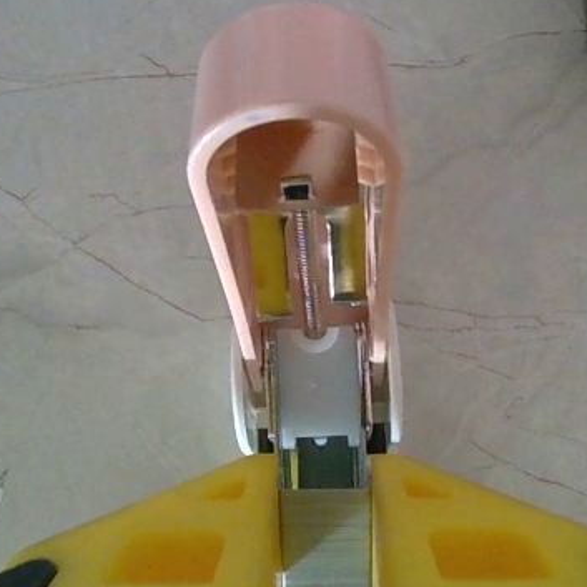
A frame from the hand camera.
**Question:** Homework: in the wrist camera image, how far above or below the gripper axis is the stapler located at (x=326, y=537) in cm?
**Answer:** down: 0.4cm

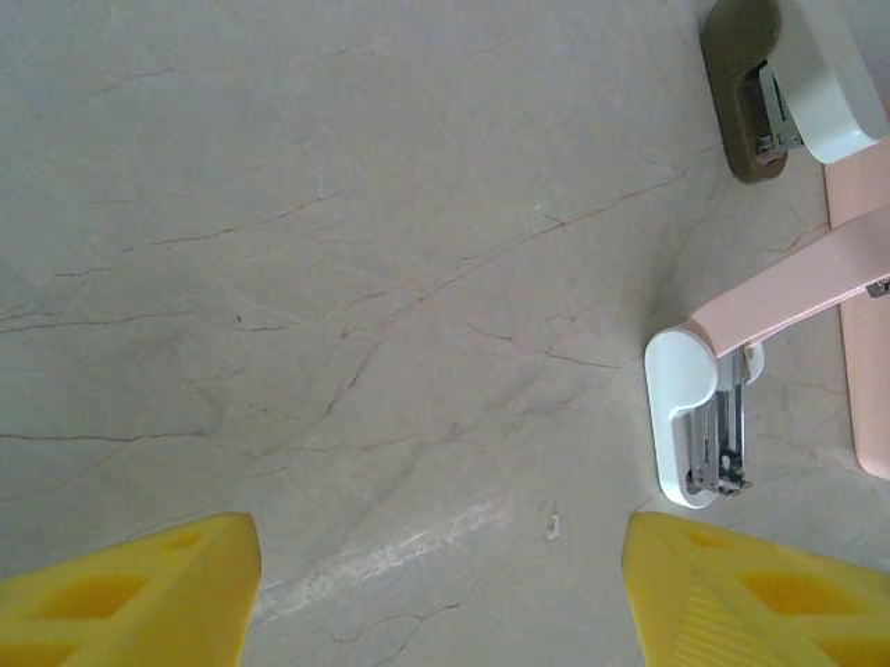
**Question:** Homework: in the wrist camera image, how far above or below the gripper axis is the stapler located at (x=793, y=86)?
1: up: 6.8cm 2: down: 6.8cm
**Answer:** 1

